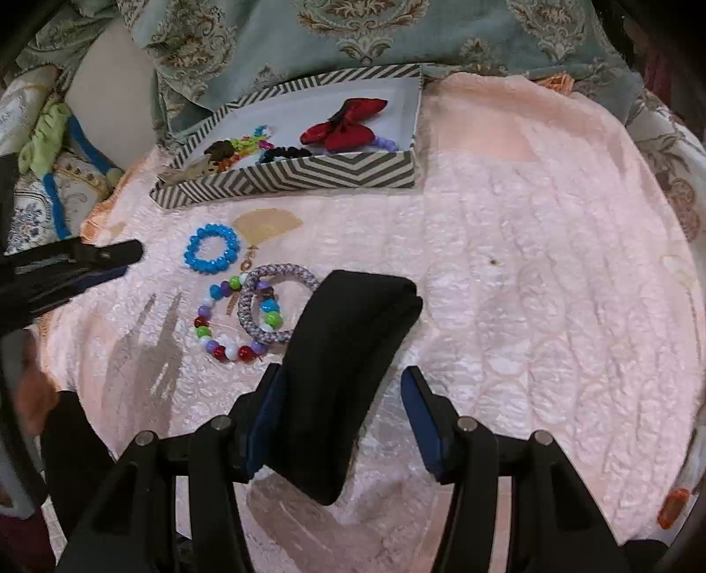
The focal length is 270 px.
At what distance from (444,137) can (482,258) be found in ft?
0.48

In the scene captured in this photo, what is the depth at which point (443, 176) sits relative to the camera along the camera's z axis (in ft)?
0.61

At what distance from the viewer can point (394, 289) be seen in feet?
0.40

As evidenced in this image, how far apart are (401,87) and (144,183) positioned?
48.9 cm

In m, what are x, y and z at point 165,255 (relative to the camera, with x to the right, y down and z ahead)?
(-0.186, -0.048, 0.239)

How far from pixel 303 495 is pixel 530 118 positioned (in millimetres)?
407

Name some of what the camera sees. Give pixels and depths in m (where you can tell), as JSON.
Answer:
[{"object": "striped box", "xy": [309, 174], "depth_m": 0.202}, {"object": "black pouch", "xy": [348, 365], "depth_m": 0.109}, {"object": "bead bracelet", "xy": [220, 334]}]

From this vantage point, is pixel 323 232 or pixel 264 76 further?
pixel 264 76

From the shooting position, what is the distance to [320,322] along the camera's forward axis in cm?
11.7

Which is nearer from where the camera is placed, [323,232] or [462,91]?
[323,232]

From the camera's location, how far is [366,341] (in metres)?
0.11

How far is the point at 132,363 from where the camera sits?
0.18 metres

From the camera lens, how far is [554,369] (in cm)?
10.1

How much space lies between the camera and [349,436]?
0.338 feet

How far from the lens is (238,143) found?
302mm

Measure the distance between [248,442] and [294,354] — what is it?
0.05 meters

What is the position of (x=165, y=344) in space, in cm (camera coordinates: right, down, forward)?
(-13.9, 3.4, 18.0)
